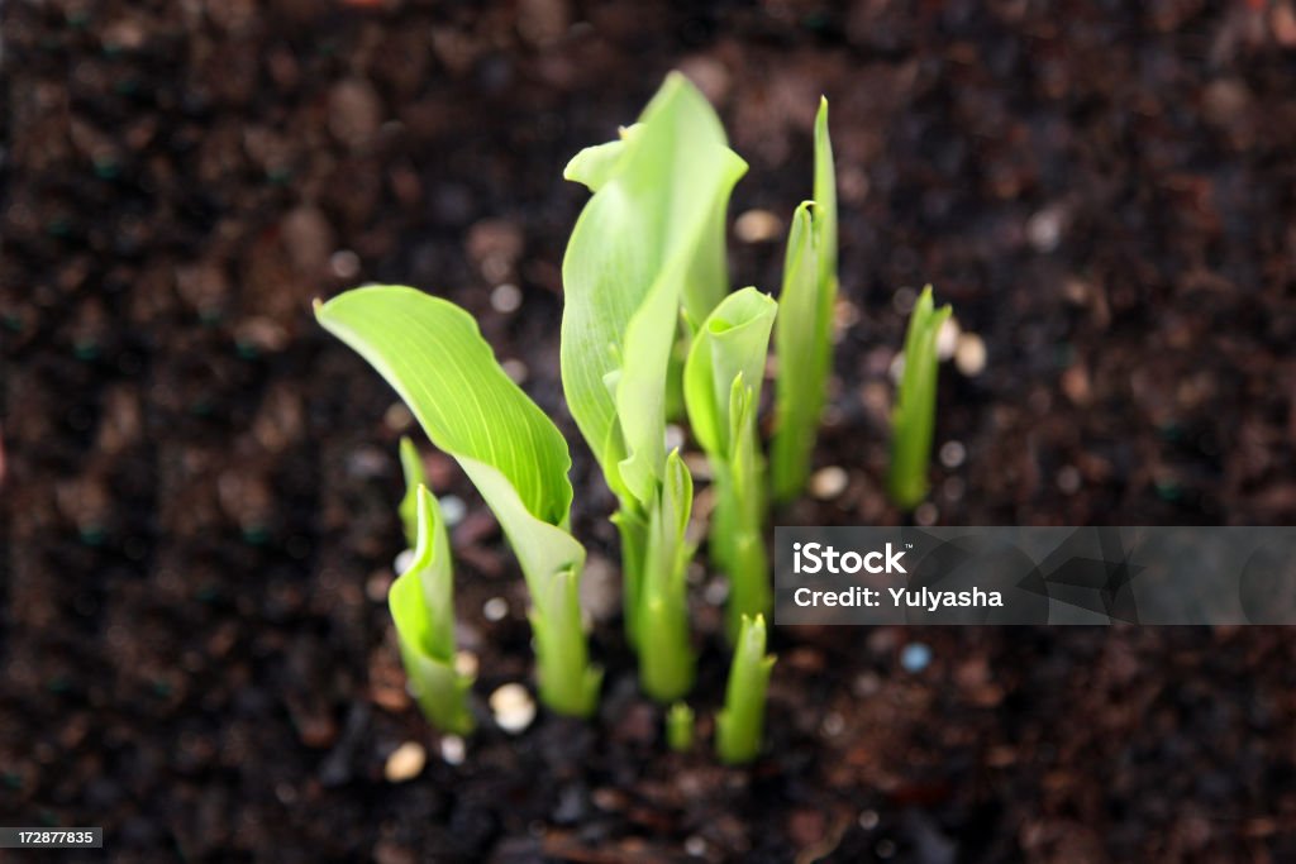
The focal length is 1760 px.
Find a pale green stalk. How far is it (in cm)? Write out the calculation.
Pixel: (805, 325)
Edge pixels: (786, 500), (824, 100)
Span in pixels = √((824 - 786)² + (500 - 100)²) = 402 px
Real span ≈ 7.2 cm
Distance from the camera = focal length · real span / span in pixels = 1760 · 7.2 / 402 = 31.5 cm
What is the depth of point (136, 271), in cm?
40.4
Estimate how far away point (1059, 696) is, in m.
0.350
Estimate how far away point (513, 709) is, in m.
0.345
